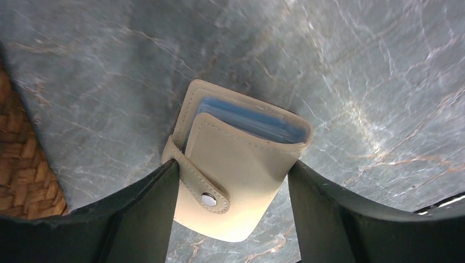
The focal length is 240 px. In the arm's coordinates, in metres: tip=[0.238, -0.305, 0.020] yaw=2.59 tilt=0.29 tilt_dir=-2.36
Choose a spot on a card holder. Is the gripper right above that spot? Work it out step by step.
Card holder: pixel (236, 164)
Where the gripper would land: (233, 161)
Error right in the picture ~ 0.001 m
Error up in the picture ~ 0.015 m
Picture right, in the arm's axes = (cos(yaw), sin(yaw)) = (cos(2.59), sin(2.59)) = (-0.852, 0.524)
Picture up, in the arm's axes = (-sin(yaw), cos(yaw)) = (-0.524, -0.852)
Move = error right * picture right + error up * picture up = 0.001 * (-0.852, 0.524) + 0.015 * (-0.524, -0.852) = (-0.009, -0.012) m
Goal = tip + move = (0.238, -0.305) + (-0.009, -0.012) = (0.229, -0.317) m
Length of the move = sqrt((-0.009)**2 + (-0.012)**2) = 0.015 m
Lined up (within 0.02 m)? 0.015 < 0.02, so yes
